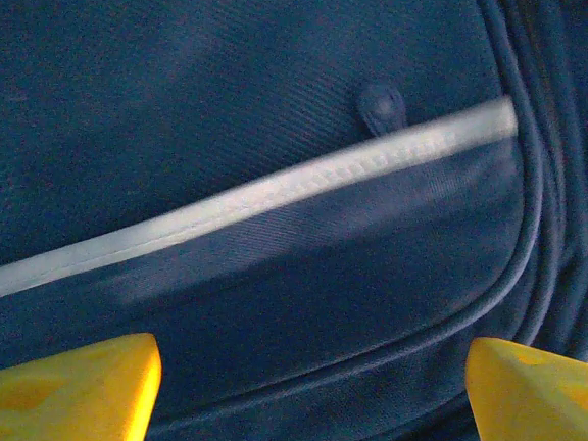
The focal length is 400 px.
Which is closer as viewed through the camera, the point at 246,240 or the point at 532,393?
the point at 532,393

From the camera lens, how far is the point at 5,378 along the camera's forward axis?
0.072 meters

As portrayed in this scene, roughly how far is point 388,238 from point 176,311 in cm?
6.8

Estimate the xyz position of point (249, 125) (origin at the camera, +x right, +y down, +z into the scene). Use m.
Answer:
(-0.013, -0.029, 0.119)

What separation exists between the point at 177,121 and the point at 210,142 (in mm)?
12

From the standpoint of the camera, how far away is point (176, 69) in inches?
4.67

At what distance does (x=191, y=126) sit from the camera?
0.120m

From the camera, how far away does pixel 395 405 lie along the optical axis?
127mm

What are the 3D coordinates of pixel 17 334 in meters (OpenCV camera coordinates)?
(-0.083, 0.034, 0.121)

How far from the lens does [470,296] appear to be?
0.121m

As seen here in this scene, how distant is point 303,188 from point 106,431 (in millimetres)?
73

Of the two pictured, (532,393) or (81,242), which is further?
(81,242)

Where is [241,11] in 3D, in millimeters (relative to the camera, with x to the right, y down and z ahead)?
(-16, -62, 117)

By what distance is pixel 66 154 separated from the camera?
0.121m

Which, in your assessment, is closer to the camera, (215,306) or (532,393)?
(532,393)

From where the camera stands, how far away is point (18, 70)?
12.1 centimetres

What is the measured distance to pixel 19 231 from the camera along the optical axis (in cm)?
12.0

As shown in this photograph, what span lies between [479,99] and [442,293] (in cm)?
6.0

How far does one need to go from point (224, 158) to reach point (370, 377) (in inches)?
3.18

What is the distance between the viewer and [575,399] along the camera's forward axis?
2.63 inches

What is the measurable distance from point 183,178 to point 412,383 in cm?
9.6
